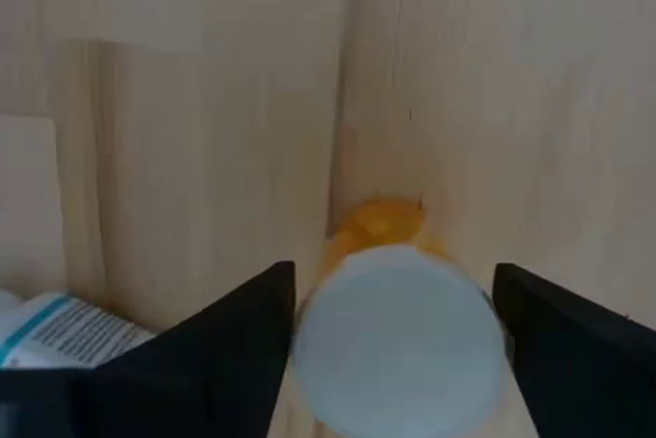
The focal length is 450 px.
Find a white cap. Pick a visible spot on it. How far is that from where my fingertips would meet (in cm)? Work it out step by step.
Where the fingertips would meet: at (403, 288), depth ~ 11.0 cm
White cap: at (396, 344), depth ~ 8.9 cm
Forward = object depth - fingertip depth = 8.9 - 11.0 = -2.1 cm
Right of the fingertips ~ -0.3 cm
Down from the fingertips ~ 0.8 cm
Total distance = sqrt(forward**2 + right**2 + down**2) = sqrt((-2.1)**2 + (-0.3)**2 + 0.8**2) = 2.3 cm
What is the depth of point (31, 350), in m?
0.13
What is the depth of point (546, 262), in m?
0.16
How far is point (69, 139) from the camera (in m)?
0.15
